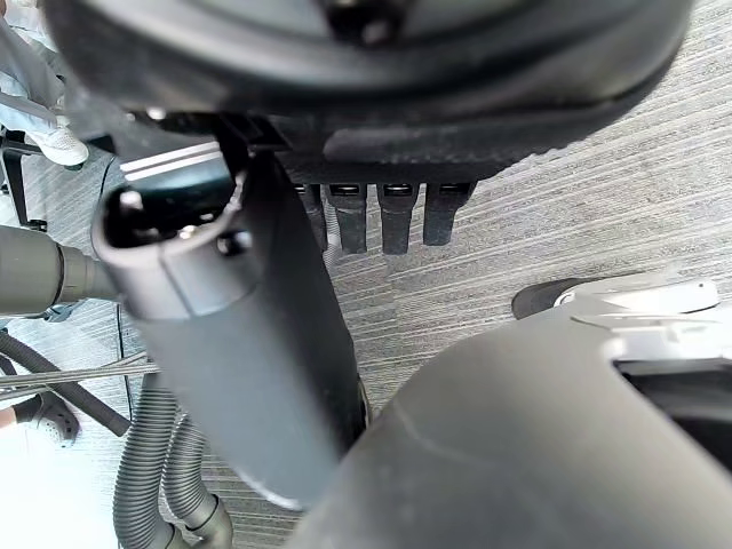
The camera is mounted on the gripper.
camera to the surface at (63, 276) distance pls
331 mm.
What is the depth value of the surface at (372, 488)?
71 mm.
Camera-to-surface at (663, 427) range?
82 mm.
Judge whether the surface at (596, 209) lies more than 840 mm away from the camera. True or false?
False.
